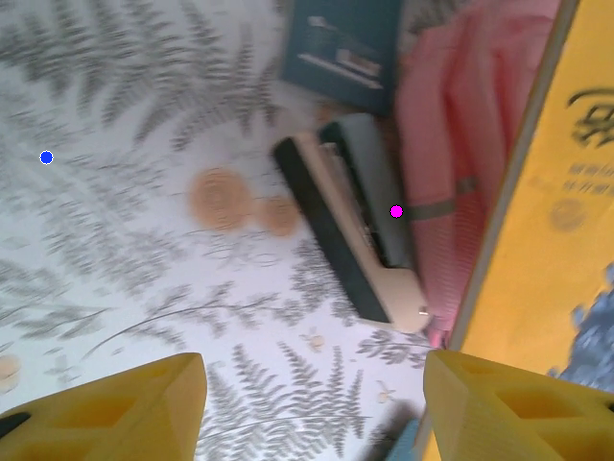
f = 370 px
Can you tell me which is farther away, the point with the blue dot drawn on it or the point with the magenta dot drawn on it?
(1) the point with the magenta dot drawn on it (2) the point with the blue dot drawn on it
1

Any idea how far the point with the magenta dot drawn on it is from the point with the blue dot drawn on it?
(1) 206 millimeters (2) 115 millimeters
1

